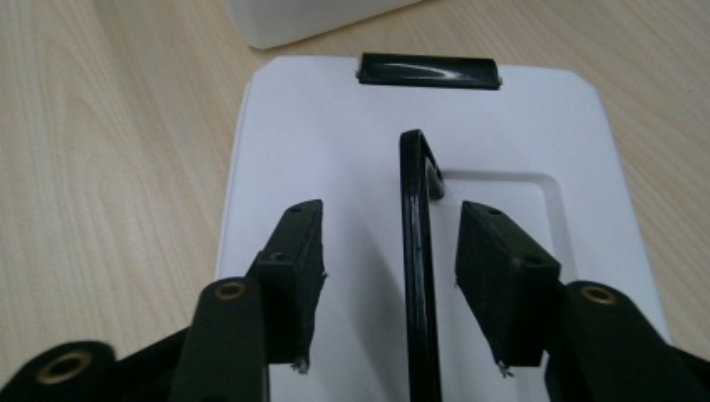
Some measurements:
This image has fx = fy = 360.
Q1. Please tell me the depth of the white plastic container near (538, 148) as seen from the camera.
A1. 16.6 cm.

